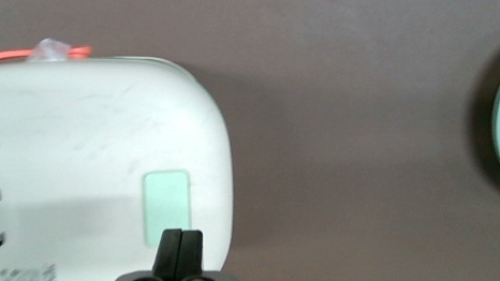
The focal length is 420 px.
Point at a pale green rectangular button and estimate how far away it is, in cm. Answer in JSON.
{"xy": [166, 207], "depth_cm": 22.3}
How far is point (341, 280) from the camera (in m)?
0.439
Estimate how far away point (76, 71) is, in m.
0.221
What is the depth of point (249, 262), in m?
0.428
